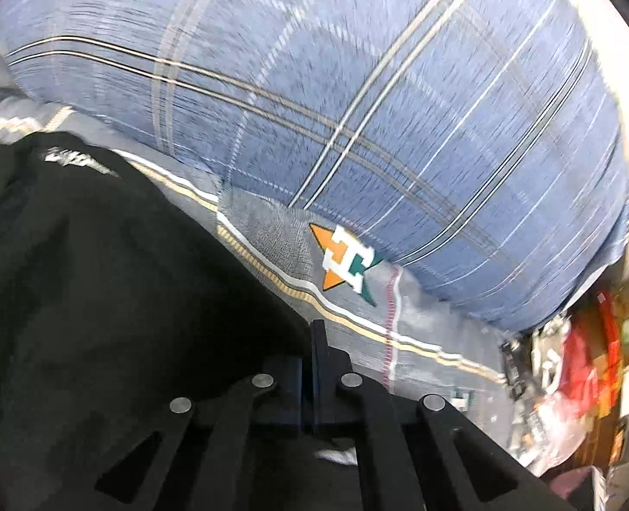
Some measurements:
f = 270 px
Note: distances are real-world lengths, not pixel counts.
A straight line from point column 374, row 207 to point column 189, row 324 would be 0.20 metres long.
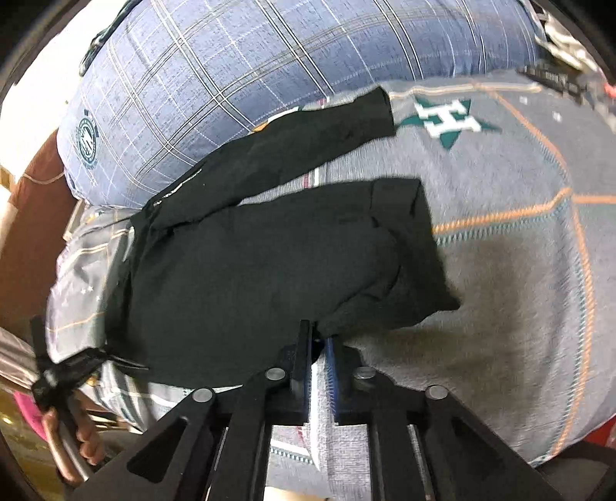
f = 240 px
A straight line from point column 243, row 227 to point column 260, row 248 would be 0.04 metres long.
